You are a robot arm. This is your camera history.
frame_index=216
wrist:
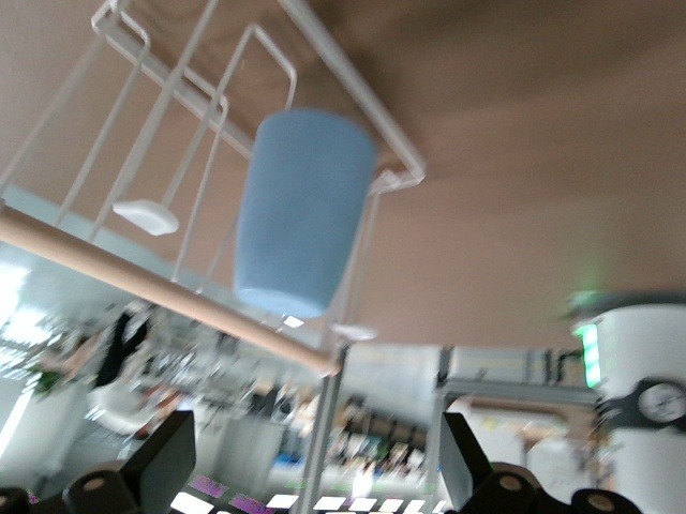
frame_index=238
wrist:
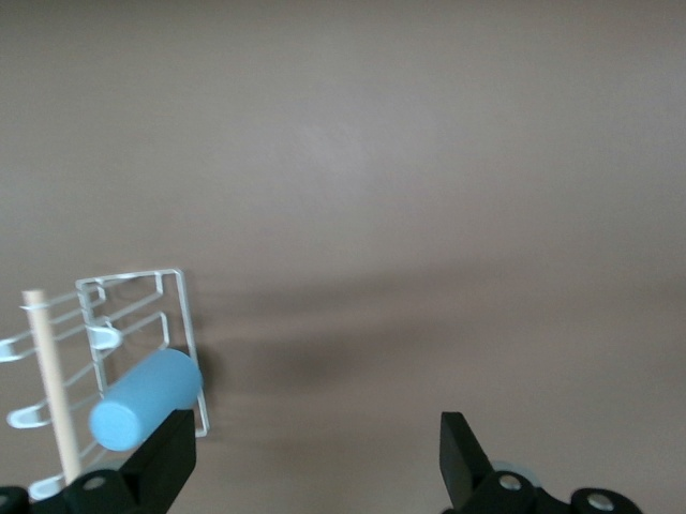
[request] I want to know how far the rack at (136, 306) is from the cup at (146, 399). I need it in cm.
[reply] roughly 16.1 cm
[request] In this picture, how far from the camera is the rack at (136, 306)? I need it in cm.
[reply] roughly 53.4 cm
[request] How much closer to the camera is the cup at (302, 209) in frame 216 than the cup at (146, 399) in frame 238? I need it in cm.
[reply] 19.6 cm
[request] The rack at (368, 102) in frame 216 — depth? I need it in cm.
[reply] roughly 29.0 cm
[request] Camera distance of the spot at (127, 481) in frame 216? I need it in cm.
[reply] roughly 10.9 cm
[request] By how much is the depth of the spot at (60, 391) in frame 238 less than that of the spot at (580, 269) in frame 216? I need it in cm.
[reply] 7.4 cm
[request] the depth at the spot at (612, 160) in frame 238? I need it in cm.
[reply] roughly 51.7 cm
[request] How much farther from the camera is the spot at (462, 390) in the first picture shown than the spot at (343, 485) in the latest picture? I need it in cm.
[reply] 78.4 cm
